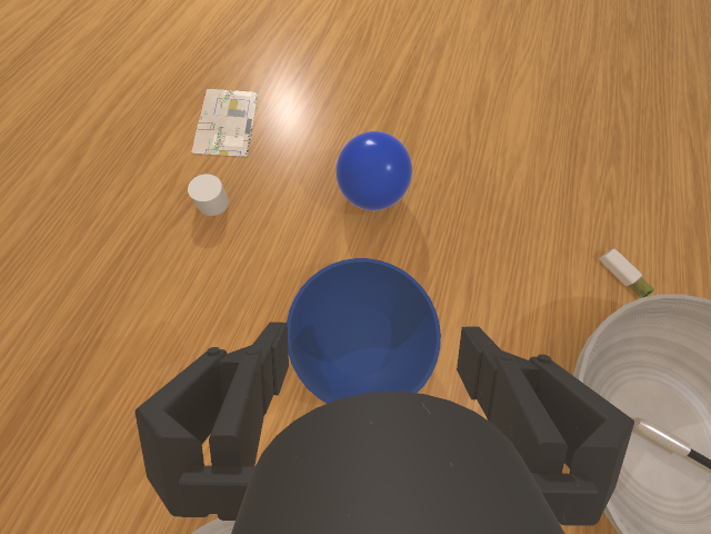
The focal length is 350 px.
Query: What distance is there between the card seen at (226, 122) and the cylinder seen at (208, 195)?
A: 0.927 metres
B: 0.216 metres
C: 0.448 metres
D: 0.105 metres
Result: D
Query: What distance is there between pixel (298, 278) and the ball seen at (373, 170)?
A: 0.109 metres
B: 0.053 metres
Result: A
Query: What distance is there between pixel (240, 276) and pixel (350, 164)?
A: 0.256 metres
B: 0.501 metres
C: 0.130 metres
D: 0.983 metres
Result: C
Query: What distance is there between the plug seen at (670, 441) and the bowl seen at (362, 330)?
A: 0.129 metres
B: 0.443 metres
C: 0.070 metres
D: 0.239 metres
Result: D
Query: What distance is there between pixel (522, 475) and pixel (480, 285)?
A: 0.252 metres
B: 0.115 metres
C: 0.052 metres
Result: A
